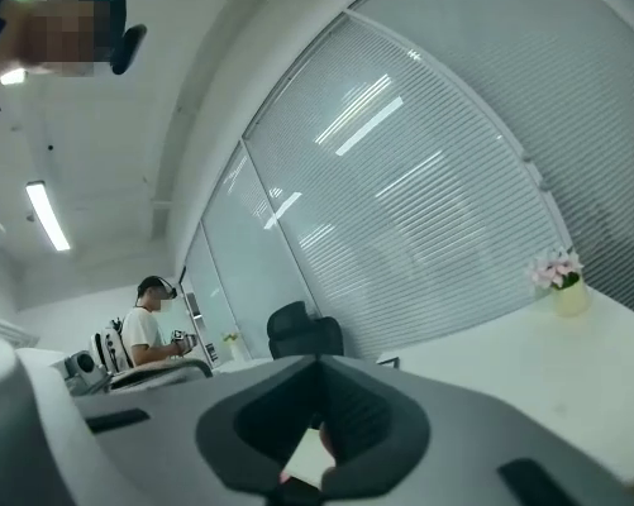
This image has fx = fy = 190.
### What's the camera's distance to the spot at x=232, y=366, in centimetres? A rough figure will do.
Somewhere near 142 centimetres.

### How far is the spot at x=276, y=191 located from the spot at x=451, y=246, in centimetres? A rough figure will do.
Approximately 90 centimetres.

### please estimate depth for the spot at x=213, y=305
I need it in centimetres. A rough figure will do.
I'd say 193 centimetres.

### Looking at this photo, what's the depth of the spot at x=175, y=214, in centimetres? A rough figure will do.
It's about 240 centimetres away.

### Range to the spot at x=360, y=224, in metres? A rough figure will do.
I'd say 0.78 metres.

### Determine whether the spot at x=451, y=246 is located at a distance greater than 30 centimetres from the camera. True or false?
True.

